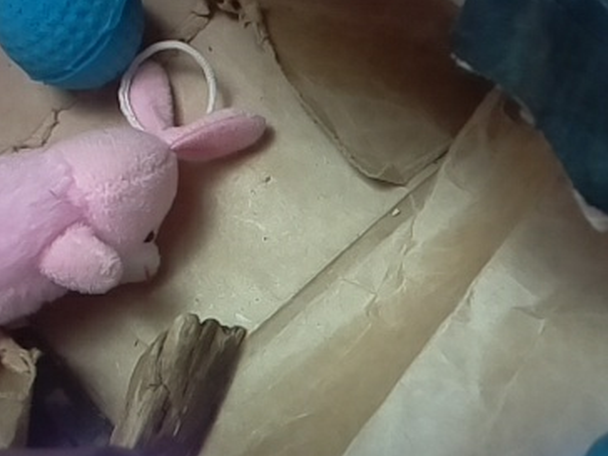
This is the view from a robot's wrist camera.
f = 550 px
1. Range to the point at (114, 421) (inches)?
Around 6.0 inches.
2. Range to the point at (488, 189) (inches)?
Around 5.9 inches.
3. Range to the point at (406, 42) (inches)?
Around 6.9 inches.
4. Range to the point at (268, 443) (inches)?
Around 5.7 inches.
